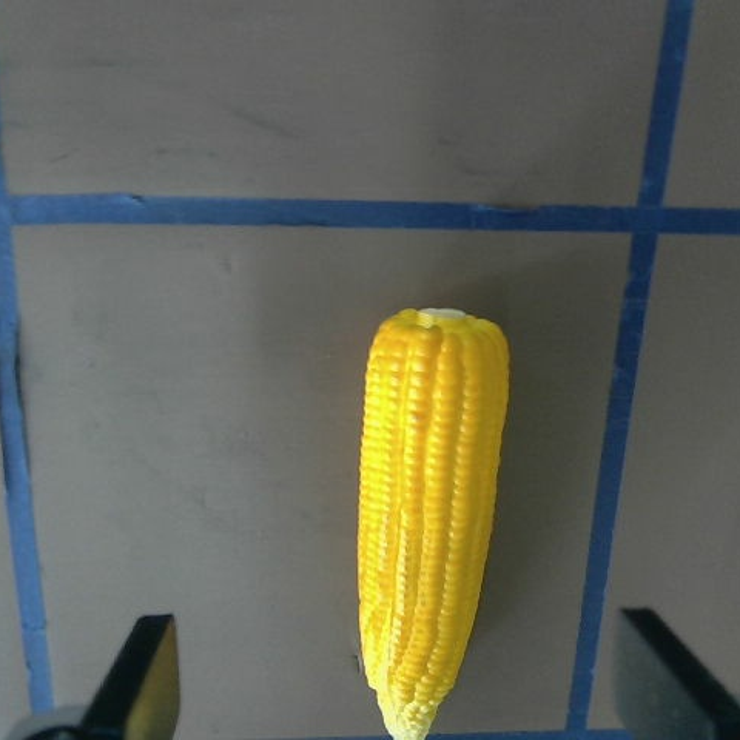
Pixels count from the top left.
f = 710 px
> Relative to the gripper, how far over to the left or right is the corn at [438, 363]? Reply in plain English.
Looks like 23 mm right.
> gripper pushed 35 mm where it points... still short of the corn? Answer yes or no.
yes
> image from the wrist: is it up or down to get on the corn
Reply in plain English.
Nudge it up.
